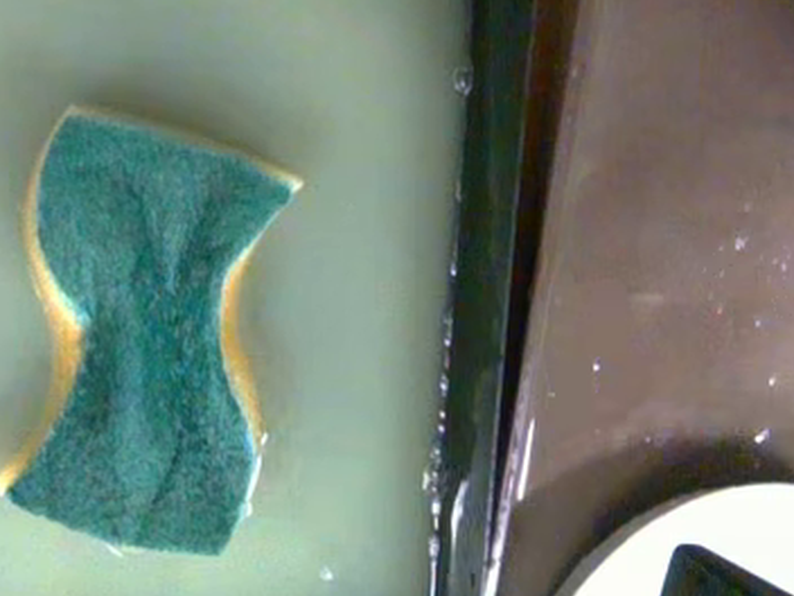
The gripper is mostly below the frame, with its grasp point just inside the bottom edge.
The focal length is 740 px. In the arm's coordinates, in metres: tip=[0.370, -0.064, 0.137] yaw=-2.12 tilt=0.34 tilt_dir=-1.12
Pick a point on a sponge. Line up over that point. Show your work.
Sponge: at (134, 353)
Spot straight below the gripper: (222, 377)
Error right in the picture ≈ -0.025 m
Error up in the picture ≈ 0.008 m
Picture right, in the arm's axes = (cos(yaw), sin(yaw)) = (cos(-2.12), sin(-2.12)) = (-0.522, -0.853)
Picture up, in the arm's axes = (-sin(yaw), cos(yaw)) = (0.853, -0.522)
Move = error right · picture right + error up · picture up = -0.025 · (-0.522, -0.853) + 0.008 · (0.853, -0.522) = (0.020, 0.017) m
Goal = tip + move = (0.370, -0.064) + (0.020, 0.017) = (0.390, -0.047) m
Length of the move = √(0.020² + 0.017²) = 0.026 m
Already lined up (within 0.02 m)? 0.026 ≥ 0.02, so no
